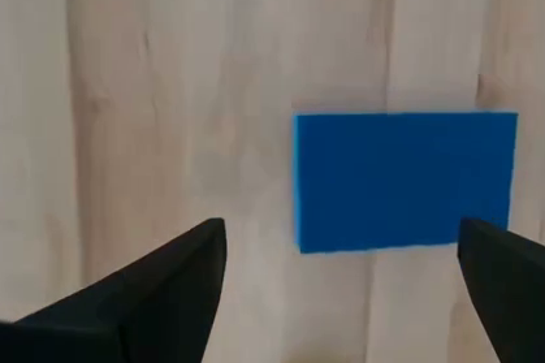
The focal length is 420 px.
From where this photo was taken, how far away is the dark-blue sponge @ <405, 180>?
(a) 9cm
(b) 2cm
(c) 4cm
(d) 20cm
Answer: (d)
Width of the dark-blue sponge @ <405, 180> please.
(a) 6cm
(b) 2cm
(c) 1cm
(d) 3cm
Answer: (a)
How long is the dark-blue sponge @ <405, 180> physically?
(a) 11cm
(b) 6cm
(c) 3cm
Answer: (a)
